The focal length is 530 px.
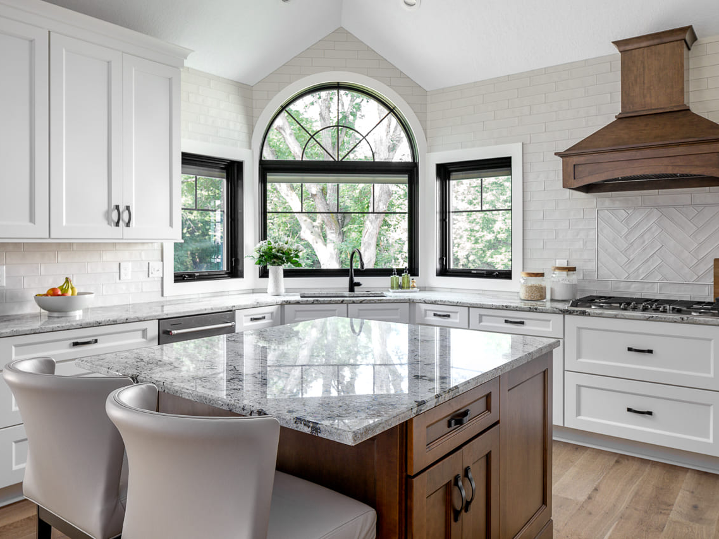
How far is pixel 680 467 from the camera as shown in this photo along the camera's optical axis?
10.6ft

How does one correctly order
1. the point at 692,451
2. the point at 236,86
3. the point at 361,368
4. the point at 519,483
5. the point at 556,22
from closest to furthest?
1. the point at 361,368
2. the point at 519,483
3. the point at 692,451
4. the point at 556,22
5. the point at 236,86

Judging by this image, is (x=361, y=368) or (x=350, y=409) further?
(x=361, y=368)

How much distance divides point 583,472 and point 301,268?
2731 millimetres

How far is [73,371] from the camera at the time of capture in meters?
2.83

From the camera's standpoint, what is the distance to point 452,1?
3.90 m

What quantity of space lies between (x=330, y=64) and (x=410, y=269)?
77.0 inches

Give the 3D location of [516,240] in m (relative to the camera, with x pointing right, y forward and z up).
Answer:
(1.30, 4.41, 0.24)

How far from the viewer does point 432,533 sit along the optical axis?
1.40m

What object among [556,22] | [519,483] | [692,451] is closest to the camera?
[519,483]

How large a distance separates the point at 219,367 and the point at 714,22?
3.78 m

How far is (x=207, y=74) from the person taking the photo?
430cm

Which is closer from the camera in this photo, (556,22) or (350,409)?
(350,409)

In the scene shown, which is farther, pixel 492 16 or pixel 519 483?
pixel 492 16

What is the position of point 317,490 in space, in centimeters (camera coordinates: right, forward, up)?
(-11, 140, -58)

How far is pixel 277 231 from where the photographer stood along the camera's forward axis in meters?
4.77

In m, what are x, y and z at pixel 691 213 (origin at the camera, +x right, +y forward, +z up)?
(2.25, 3.65, 0.38)

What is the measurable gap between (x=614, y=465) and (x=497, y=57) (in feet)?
10.2

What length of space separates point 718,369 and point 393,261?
2635mm

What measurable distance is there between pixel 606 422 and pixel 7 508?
136 inches

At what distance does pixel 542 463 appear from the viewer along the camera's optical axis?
7.02 feet

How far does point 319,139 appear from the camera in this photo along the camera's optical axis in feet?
15.5

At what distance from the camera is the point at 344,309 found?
410 centimetres
